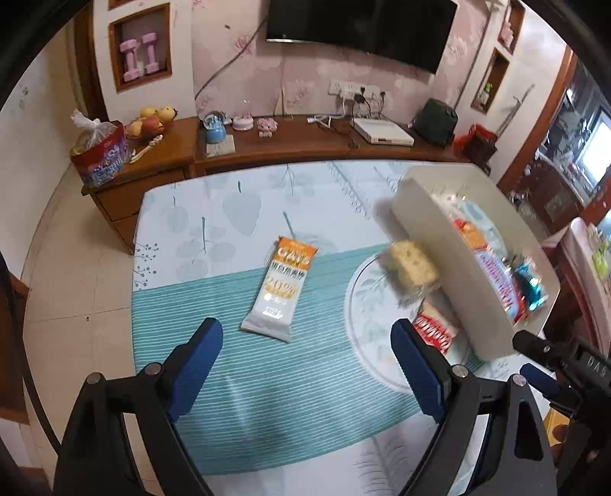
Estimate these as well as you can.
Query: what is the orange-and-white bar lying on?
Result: it's lying on a table covered with a teal and white patterned cloth.
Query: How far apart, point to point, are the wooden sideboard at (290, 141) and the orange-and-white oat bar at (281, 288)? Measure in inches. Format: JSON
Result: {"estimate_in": 35.9}
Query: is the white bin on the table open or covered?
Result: it's open at the top, with packages visible inside.
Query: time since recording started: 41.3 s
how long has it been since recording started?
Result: 41.3 seconds
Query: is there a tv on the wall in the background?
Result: yes, a black tv is mounted on the wall.
